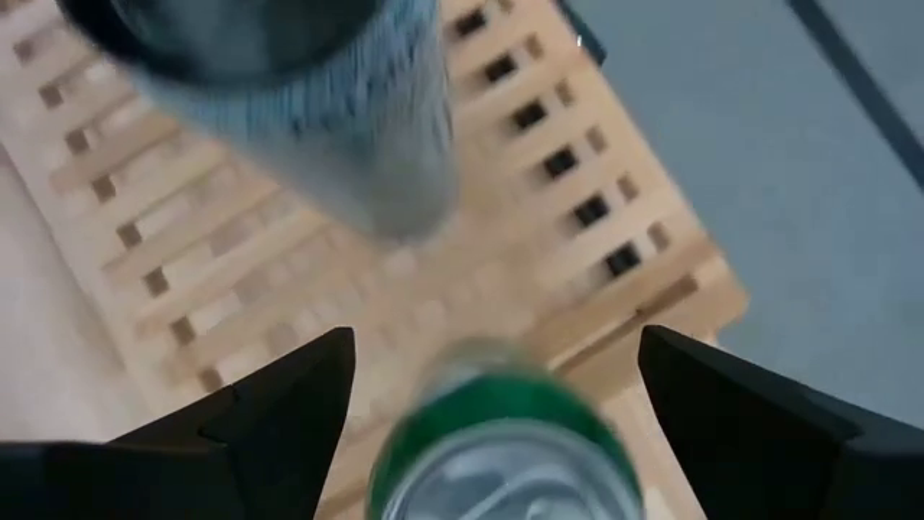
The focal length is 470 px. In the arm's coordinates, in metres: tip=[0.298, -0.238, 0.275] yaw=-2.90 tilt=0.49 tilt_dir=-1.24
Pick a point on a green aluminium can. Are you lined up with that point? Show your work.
Green aluminium can: at (501, 452)
Spot straight below the gripper: (493, 334)
Error right in the picture ≈ -0.001 m
Error up in the picture ≈ -0.020 m
Picture right, in the arm's axes = (cos(yaw), sin(yaw)) = (cos(-2.90), sin(-2.90)) = (-0.971, -0.239)
Picture up, in the arm's axes = (-sin(yaw), cos(yaw)) = (0.239, -0.971)
Move = error right × picture right + error up × picture up = -0.001 × (-0.971, -0.239) + (-0.020) × (0.239, -0.971) = (-0.004, 0.020) m
Goal = tip + move = (0.298, -0.238) + (-0.004, 0.020) = (0.294, -0.218) m
Length of the move = √((-0.004)² + 0.020²) = 0.02040 m
Lined up (within 0.02 m)? 0.02040 ≥ 0.02, so no
